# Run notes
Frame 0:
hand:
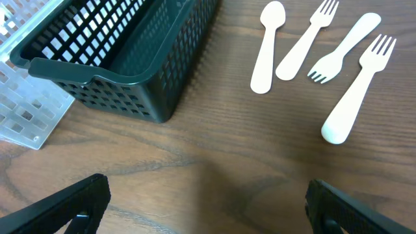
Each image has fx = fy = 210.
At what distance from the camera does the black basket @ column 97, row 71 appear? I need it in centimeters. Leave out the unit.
14.2
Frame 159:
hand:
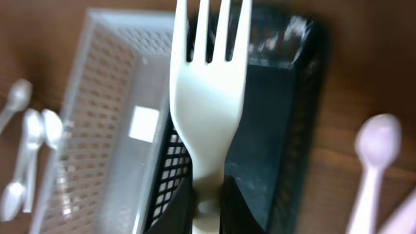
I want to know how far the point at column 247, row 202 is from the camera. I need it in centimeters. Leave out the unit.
24.3
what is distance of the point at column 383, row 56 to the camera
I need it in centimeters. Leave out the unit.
22.8
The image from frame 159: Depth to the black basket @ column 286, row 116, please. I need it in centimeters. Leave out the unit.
24.3
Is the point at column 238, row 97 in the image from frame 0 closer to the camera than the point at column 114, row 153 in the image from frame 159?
Yes
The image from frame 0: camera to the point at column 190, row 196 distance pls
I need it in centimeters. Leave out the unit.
18.2
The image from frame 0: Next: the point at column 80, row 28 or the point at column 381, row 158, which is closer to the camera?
point at column 381, row 158
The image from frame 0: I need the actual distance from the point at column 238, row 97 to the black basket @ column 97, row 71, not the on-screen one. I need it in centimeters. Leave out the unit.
14.2
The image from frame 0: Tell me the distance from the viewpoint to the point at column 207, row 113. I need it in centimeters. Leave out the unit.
22.5
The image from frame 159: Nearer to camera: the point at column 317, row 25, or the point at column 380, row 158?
point at column 317, row 25
